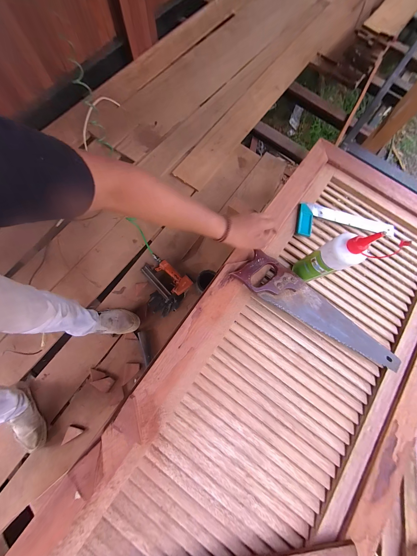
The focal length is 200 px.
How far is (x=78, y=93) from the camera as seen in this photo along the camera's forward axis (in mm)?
1100

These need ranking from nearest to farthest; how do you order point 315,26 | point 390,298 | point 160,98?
point 390,298, point 160,98, point 315,26

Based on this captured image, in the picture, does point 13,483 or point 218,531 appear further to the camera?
point 13,483

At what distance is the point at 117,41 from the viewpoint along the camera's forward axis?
1.220 m

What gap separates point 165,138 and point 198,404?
137.1 cm

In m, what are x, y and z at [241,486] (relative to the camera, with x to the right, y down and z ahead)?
(0.072, 0.457, 0.430)

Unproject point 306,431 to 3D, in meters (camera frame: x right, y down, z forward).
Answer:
(0.229, 0.357, 0.459)

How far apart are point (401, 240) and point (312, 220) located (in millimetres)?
294

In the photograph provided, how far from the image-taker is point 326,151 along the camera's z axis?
0.630m

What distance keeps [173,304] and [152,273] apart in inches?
7.60

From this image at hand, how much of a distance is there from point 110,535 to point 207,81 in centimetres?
211.3

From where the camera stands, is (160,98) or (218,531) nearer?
(218,531)

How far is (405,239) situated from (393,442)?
1.782 ft

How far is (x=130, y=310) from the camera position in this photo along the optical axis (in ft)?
3.159

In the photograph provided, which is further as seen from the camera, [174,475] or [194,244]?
[194,244]

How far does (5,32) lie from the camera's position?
0.892 metres

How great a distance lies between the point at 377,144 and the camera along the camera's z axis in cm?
91.5

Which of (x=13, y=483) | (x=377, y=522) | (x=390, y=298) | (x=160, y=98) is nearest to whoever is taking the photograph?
(x=377, y=522)

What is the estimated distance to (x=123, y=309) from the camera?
953mm

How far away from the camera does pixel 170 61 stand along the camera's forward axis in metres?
1.364

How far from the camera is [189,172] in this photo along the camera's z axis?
3.942 feet

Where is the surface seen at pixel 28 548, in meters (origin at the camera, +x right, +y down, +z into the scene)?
(-0.333, 0.501, 0.364)

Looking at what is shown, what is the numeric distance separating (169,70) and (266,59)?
696 millimetres
